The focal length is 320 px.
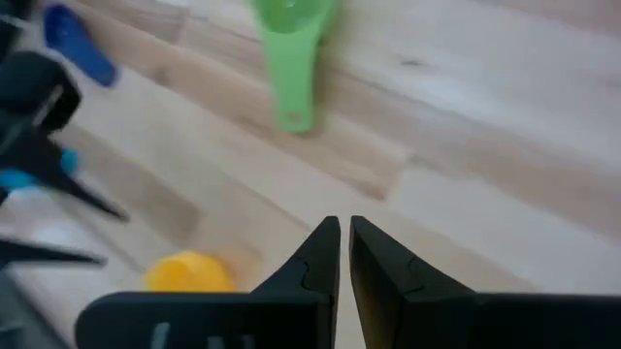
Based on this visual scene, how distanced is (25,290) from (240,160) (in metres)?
0.377

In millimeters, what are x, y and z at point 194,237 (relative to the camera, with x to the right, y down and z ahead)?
(-117, 58, 304)

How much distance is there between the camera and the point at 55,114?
21.0 centimetres

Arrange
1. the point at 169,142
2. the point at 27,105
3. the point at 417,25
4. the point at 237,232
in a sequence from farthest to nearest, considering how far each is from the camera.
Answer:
the point at 169,142 > the point at 237,232 > the point at 417,25 > the point at 27,105

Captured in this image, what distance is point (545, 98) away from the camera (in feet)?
0.646

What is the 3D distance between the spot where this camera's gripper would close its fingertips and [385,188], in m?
0.132

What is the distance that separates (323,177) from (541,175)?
0.148 metres

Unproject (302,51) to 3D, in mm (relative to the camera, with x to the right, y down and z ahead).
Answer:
(-9, -92, 229)

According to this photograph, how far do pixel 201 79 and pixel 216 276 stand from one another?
0.619 feet

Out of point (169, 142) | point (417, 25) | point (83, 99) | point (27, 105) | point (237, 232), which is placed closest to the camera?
point (27, 105)

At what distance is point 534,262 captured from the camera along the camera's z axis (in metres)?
0.195

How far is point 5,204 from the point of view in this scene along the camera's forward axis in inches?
17.26

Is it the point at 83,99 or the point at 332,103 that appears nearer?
the point at 332,103

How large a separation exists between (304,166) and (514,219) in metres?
0.154

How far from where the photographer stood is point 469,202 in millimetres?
211

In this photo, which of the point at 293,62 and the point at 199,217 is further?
the point at 199,217

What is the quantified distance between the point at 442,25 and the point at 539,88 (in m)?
0.077

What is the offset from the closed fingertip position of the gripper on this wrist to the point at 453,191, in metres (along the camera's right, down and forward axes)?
(0.085, -0.008, 0.106)

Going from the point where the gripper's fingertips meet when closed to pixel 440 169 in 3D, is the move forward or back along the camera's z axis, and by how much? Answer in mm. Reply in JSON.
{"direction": "forward", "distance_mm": 110}

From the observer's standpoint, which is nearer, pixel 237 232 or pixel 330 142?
pixel 330 142

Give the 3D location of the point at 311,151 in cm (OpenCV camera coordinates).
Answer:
(-0.2, -2.1, 25.9)

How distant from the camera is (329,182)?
9.91 inches

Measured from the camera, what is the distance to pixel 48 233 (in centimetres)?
39.8

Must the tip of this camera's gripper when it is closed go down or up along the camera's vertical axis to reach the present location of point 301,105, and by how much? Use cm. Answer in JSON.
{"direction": "up", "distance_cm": 7.2}

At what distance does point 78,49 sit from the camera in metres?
0.356

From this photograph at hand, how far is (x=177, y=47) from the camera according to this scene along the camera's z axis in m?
0.323

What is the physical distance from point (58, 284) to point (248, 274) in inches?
11.19
